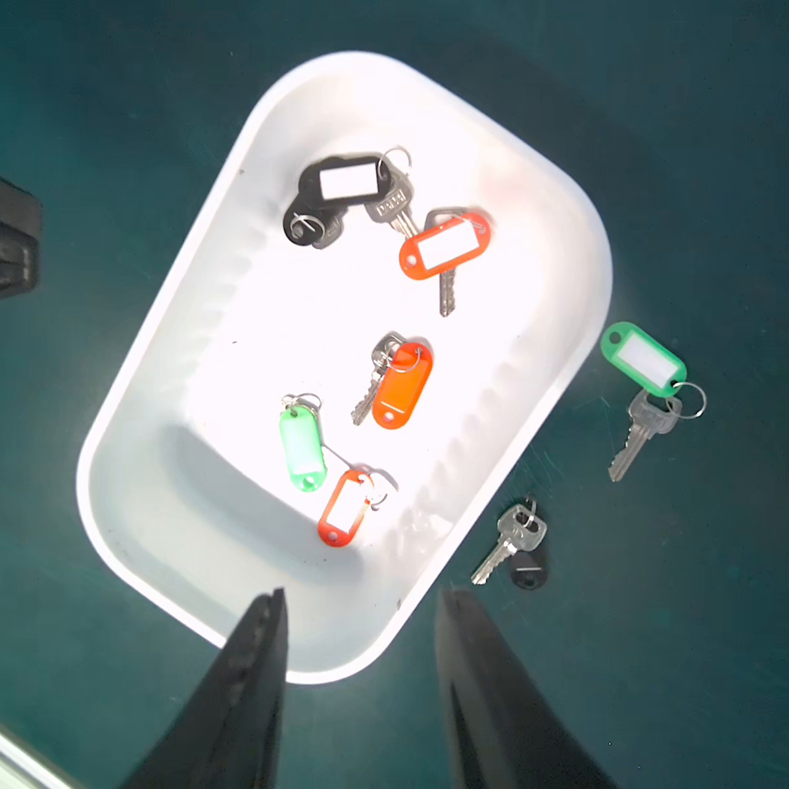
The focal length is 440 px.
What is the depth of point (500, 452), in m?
0.192
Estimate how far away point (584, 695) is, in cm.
26.7
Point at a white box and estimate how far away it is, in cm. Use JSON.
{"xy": [160, 383], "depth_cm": 22.6}
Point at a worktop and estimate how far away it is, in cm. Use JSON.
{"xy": [748, 613], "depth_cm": 25.2}
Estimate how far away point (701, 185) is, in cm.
22.8
